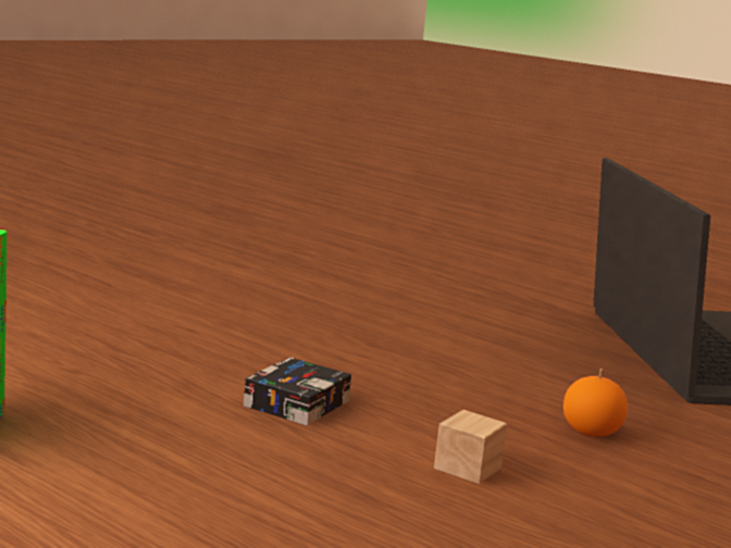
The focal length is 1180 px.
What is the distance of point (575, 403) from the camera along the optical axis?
115.2 centimetres

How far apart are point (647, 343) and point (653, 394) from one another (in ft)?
0.35

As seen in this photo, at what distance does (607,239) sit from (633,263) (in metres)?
0.10

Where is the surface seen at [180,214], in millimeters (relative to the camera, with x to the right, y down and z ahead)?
(-302, -96, 1919)

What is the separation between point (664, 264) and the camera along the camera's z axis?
4.401 feet

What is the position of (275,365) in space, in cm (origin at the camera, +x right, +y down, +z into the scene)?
(-9.0, 9.3, 119.0)

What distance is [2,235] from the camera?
3.373ft

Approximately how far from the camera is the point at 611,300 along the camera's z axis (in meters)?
1.52

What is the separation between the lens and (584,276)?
1779mm

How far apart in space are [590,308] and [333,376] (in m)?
0.56

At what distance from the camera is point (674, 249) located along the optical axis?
1309 millimetres

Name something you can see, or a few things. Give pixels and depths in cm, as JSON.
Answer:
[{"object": "laptop", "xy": [669, 300], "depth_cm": 132.9}, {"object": "cube", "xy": [470, 446], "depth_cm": 103.5}]

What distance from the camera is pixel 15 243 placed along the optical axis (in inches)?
65.24

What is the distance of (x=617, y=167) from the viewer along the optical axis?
1485 mm

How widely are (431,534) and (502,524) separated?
6.6 cm
